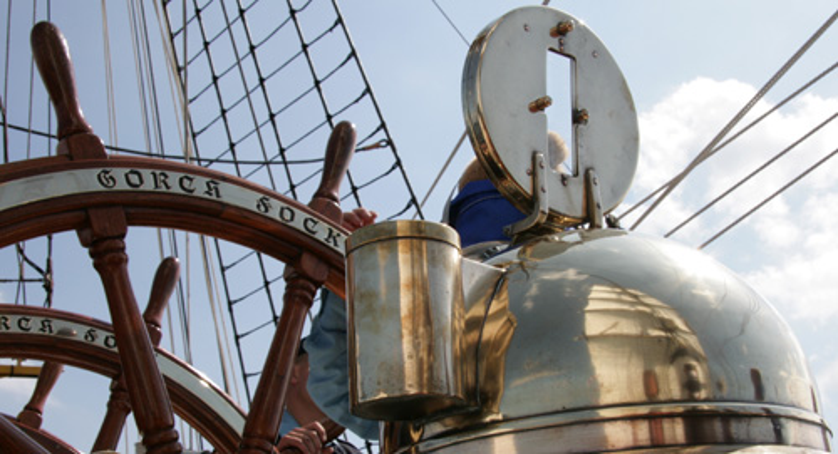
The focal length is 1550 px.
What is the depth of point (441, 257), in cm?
164.2
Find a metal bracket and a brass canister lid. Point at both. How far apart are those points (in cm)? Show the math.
Metal bracket: at (537, 200), depth ≈ 188.7 cm
Brass canister lid: at (403, 233), depth ≈ 163.5 cm
Difference in the image plane ≈ 16.5 cm
Depth difference = 188.7 - 163.5 = 25.2 cm
Distance = sqrt(difference in the image plane^2 + depth difference^2) = sqrt(16.5^2 + 25.2^2) = 30.1 cm
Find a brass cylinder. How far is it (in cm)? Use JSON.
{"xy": [404, 320], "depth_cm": 160.1}
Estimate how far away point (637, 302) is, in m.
1.65
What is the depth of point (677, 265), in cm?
173.3
